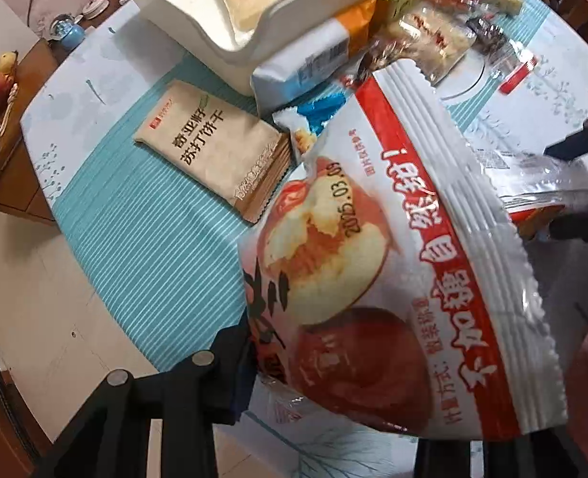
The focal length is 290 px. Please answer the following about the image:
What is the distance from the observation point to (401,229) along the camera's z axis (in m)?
0.060

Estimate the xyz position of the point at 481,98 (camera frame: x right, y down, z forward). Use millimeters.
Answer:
(159, -120, 194)

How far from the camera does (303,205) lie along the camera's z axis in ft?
0.264

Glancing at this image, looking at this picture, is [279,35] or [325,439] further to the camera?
[325,439]

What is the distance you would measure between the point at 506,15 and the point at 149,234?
45.0 centimetres

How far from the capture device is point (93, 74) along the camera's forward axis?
0.233 m

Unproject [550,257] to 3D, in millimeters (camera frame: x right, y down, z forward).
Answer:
(207, 17, 171)

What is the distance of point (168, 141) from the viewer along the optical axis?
0.656 ft

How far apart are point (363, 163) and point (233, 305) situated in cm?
14.8

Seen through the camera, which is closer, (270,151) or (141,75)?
(270,151)

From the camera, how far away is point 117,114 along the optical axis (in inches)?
8.62

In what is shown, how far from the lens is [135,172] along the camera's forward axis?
0.208 meters

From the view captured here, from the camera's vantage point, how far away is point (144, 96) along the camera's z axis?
219mm

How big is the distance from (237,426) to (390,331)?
0.577 ft

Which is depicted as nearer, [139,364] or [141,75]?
[141,75]

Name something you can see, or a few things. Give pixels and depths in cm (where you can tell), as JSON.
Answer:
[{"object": "tan cracker packet", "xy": [214, 150], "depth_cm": 19.3}, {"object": "tabletop", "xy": [133, 240], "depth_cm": 20.1}, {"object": "white tray", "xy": [198, 14]}]

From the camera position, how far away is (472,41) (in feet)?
0.594

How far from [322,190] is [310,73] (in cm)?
13.5
